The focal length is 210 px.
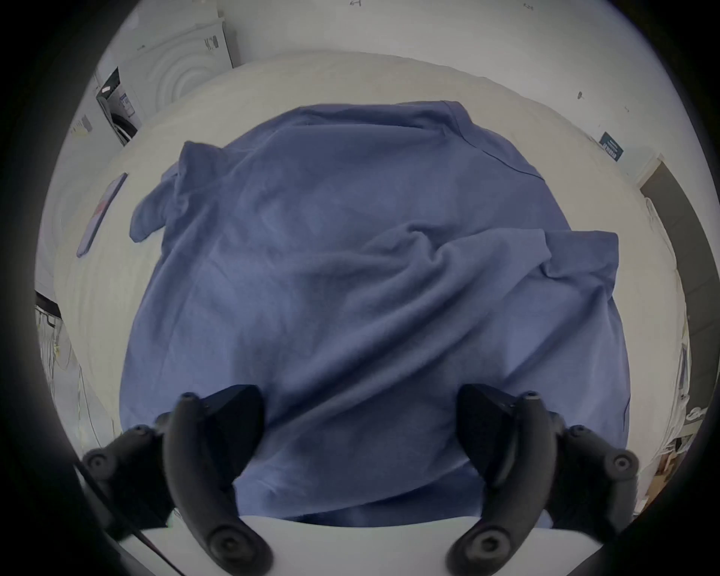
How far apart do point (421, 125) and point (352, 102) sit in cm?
12.2

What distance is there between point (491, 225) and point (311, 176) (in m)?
0.130

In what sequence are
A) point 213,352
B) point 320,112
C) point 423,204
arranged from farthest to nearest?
point 320,112, point 423,204, point 213,352

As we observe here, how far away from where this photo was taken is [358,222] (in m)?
0.124

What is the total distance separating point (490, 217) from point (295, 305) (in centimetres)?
14.3

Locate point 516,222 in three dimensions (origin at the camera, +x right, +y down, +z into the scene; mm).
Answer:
(120, -51, 130)

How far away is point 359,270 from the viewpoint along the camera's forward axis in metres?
0.115

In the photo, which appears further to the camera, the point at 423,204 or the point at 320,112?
the point at 320,112

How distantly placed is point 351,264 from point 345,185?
2.34 inches

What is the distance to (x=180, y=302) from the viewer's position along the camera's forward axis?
11.3 centimetres

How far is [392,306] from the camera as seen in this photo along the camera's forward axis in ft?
0.357

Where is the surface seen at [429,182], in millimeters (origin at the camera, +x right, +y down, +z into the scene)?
(49, -76, 135)

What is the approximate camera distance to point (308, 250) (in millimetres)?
118

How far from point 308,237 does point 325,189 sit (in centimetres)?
3.8

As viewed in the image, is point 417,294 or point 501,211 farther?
point 501,211

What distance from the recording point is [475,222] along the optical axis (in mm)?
128

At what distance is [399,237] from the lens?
0.392 feet

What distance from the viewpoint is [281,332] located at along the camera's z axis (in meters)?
0.106

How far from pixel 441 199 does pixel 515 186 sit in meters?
0.088

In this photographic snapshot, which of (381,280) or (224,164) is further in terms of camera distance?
(224,164)

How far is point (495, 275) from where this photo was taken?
0.113 meters

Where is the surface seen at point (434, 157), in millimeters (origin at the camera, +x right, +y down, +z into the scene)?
(58, -105, 142)

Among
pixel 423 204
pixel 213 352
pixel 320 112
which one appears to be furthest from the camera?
pixel 320 112
